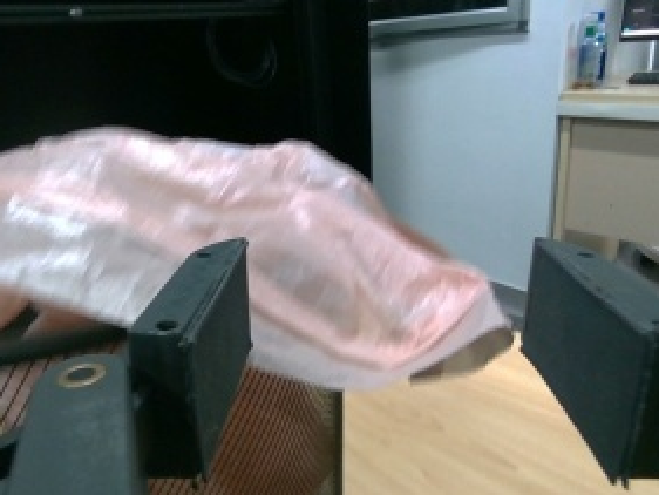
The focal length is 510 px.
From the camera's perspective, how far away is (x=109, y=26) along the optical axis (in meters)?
1.36

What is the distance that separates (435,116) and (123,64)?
100.1 centimetres

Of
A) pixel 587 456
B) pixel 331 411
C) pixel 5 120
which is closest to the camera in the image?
pixel 331 411

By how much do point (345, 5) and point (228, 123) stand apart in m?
0.53

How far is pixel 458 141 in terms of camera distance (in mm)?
1729

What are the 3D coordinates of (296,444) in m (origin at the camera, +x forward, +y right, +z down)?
(0.262, -0.017, 0.101)

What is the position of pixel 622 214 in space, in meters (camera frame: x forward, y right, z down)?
(1.445, 0.849, -0.095)

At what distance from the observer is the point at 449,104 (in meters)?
1.71

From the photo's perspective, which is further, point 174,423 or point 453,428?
point 453,428

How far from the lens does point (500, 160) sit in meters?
1.64

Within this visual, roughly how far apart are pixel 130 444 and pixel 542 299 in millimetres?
75

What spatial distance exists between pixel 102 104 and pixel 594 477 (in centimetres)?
143.3

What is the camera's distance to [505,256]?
1.75m

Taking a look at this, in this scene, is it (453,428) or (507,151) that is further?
(507,151)

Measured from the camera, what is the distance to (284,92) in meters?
1.77

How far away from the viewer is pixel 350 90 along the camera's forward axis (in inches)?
65.25

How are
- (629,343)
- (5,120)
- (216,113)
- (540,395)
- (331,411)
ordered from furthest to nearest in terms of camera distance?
(216,113) → (5,120) → (540,395) → (331,411) → (629,343)

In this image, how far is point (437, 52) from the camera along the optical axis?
167.4cm

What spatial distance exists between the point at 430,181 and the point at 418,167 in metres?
0.07

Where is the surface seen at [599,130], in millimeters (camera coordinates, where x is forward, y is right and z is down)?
(1409, 762, -332)

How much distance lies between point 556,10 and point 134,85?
1.20 metres

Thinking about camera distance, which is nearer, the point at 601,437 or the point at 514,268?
the point at 601,437

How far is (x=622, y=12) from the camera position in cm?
158.9
